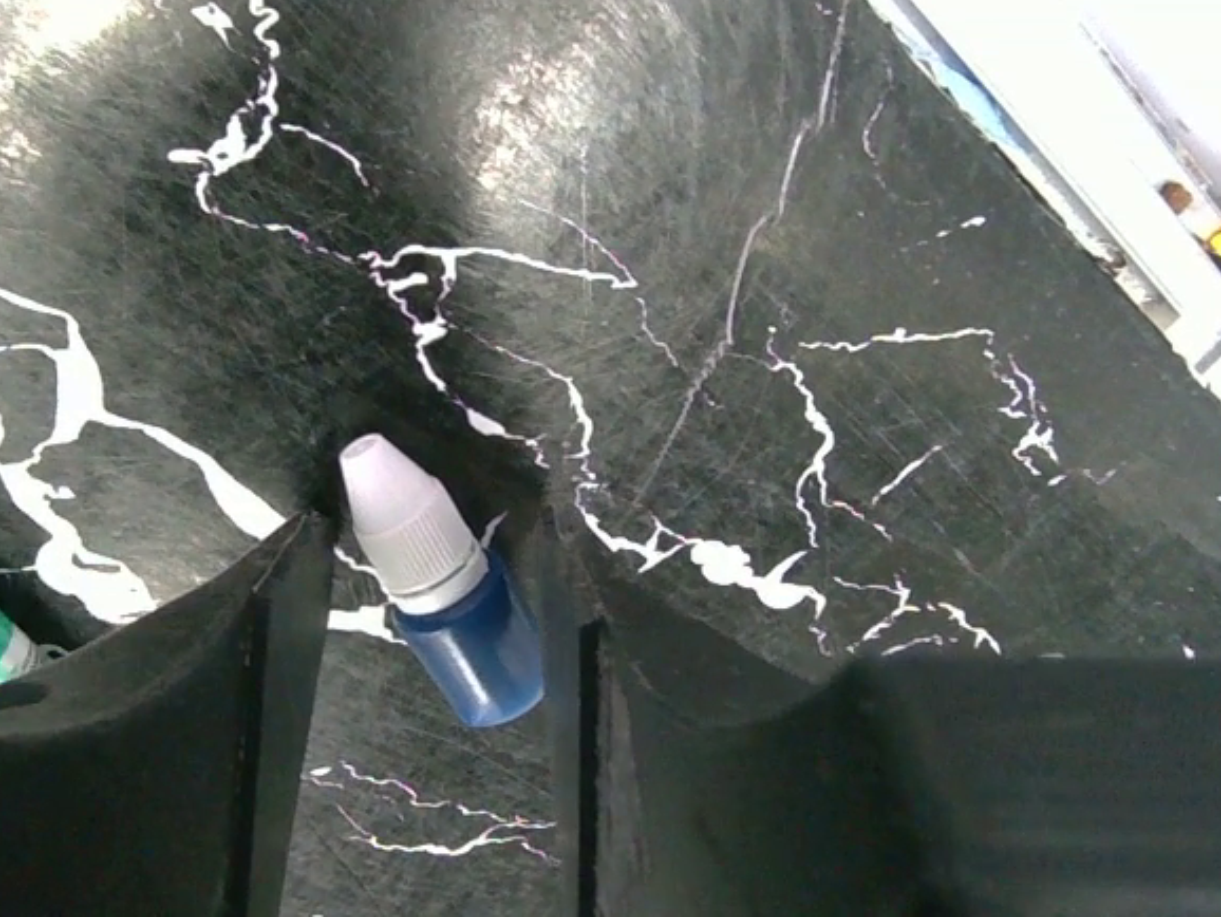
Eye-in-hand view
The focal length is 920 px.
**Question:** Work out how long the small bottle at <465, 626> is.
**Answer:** approximately 5 cm

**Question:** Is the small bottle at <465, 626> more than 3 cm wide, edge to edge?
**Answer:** no

